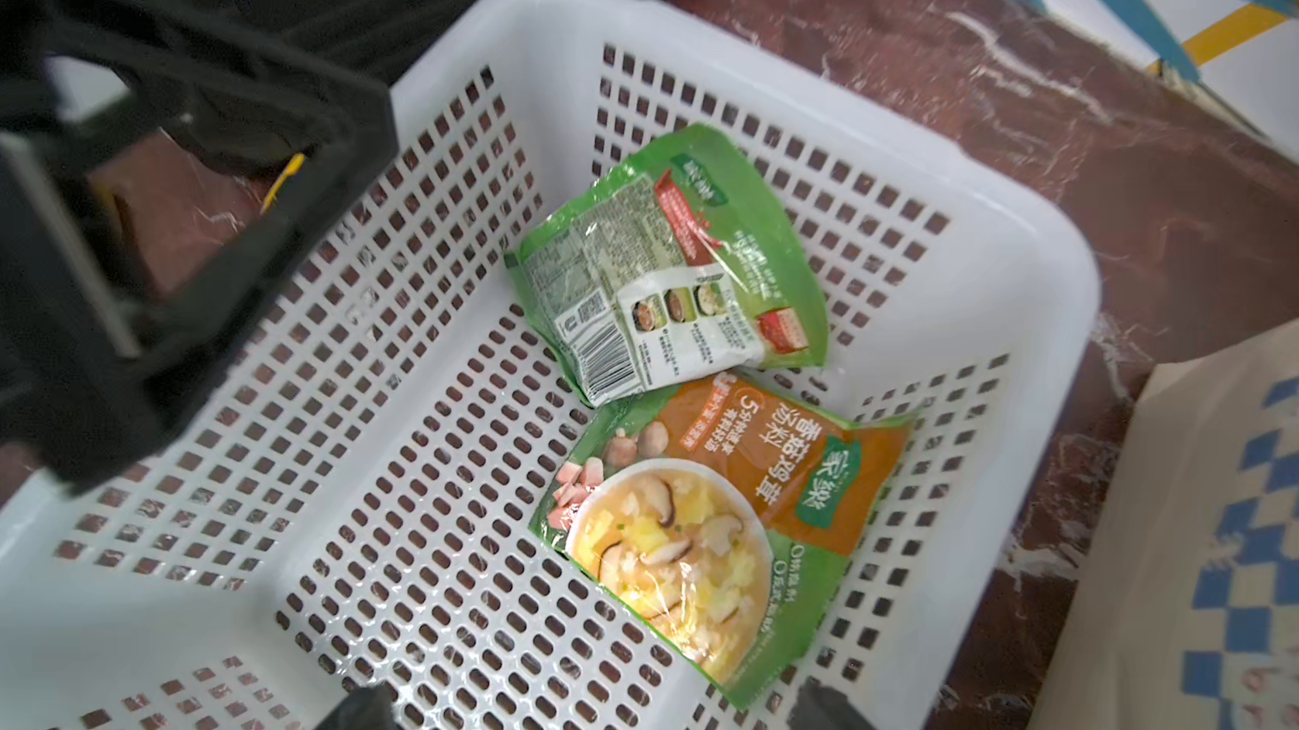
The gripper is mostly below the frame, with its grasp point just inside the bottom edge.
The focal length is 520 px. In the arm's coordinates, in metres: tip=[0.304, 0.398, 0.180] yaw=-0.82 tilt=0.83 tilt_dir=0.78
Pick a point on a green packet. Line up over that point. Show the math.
Green packet: at (663, 272)
Spot straight below the gripper: (601, 663)
Gap right in the image ≈ 0.031 m
Gap up in the image ≈ 0.167 m
Image right, in the arm's axes = (cos(yaw), sin(yaw)) = (cos(-0.82), sin(-0.82)) = (0.682, -0.731)
Image up, in the arm's axes = (-sin(yaw), cos(yaw)) = (0.731, 0.682)
Move = gap right · image right + gap up · image up = 0.031 · (0.682, -0.731) + 0.167 · (0.731, 0.682) = (0.143, 0.091) m
Target = tip + move = (0.304, 0.398) + (0.143, 0.091) = (0.447, 0.489) m
Distance to move = √(0.143² + 0.091²) = 0.169 m
Lined up to begin with (within 0.02 m)? 0.169 ≥ 0.02, so no
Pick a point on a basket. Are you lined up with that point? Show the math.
Basket: at (99, 644)
Spot straight below the gripper: (601, 663)
Gap right in the image ≈ -0.188 m
Gap up in the image ≈ 0.006 m
Image right, in the arm's axes = (cos(yaw), sin(yaw)) = (cos(-0.82), sin(-0.82)) = (0.682, -0.731)
Image up, in the arm's axes = (-sin(yaw), cos(yaw)) = (0.731, 0.682)
Move = gap right · image right + gap up · image up = -0.188 · (0.682, -0.731) + 0.006 · (0.731, 0.682) = (-0.124, 0.142) m
Target = tip + move = (0.304, 0.398) + (-0.124, 0.142) = (0.180, 0.540) m
Distance to move = √((-0.124)² + 0.142²) = 0.189 m
Lined up (within 0.02 m)? 0.189 ≥ 0.02, so no
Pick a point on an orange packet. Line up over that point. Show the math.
Orange packet: at (712, 515)
Spot straight below the gripper: (601, 663)
Gap right in the image ≈ 0.051 m
Gap up in the image ≈ 0.059 m
Image right, in the arm's axes = (cos(yaw), sin(yaw)) = (cos(-0.82), sin(-0.82)) = (0.682, -0.731)
Image up, in the arm's axes = (-sin(yaw), cos(yaw)) = (0.731, 0.682)
Move = gap right · image right + gap up · image up = 0.051 · (0.682, -0.731) + 0.059 · (0.731, 0.682) = (0.078, 0.003) m
Target = tip + move = (0.304, 0.398) + (0.078, 0.003) = (0.382, 0.401) m
Distance to move = √(0.078² + 0.003²) = 0.078 m
Lined up to begin with (within 0.02 m)? 0.078 ≥ 0.02, so no
